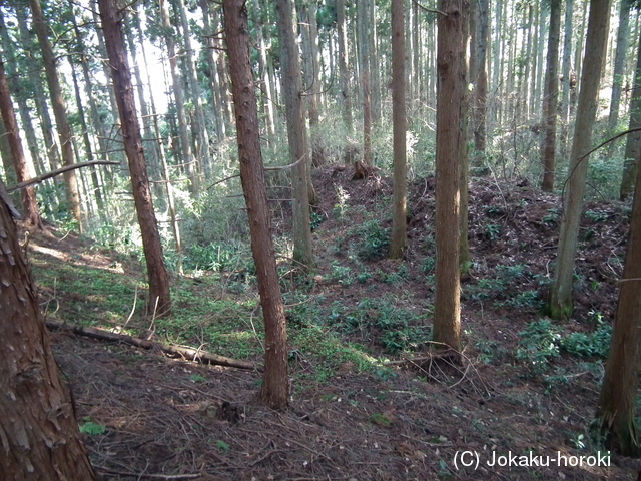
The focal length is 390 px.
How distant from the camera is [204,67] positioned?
30578mm

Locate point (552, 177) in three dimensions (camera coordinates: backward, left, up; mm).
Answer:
(-11070, -6633, 1791)

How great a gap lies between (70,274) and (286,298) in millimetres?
4134

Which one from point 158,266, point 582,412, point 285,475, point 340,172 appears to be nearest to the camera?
point 285,475

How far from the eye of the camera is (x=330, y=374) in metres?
5.05

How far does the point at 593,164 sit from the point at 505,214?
341 cm

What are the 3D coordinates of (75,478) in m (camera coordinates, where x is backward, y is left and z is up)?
(-1.95, 1.23, -1.20)

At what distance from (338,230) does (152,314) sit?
7398 millimetres

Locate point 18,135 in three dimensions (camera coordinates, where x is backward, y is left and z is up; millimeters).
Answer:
(-8773, 6847, 2373)

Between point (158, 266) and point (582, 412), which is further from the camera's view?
point (158, 266)

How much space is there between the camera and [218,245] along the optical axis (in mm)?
12508

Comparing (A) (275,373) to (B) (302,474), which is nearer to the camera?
(B) (302,474)

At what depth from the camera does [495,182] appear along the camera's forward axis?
10.6 m

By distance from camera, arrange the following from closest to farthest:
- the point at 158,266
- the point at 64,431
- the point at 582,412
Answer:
the point at 64,431 < the point at 582,412 < the point at 158,266

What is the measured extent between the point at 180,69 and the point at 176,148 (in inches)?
253

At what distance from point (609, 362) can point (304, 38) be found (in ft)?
46.5

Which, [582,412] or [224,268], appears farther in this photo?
[224,268]

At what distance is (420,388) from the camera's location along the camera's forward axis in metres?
5.02

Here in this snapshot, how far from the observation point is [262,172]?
3.33 meters

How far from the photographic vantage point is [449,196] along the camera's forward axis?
4.92 meters

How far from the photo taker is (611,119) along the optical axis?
12.9 m

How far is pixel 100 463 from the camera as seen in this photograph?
2.70 m

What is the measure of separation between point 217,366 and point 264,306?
1956 millimetres
